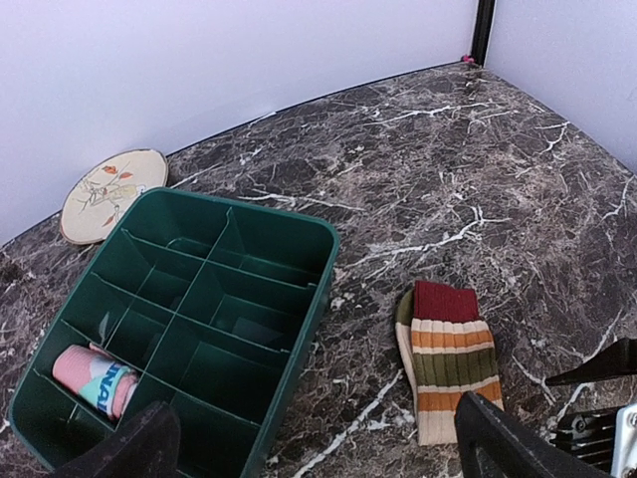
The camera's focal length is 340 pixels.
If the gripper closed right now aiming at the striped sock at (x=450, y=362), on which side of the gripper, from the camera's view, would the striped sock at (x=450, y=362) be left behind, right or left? Right.
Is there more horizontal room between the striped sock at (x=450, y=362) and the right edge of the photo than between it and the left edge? No.
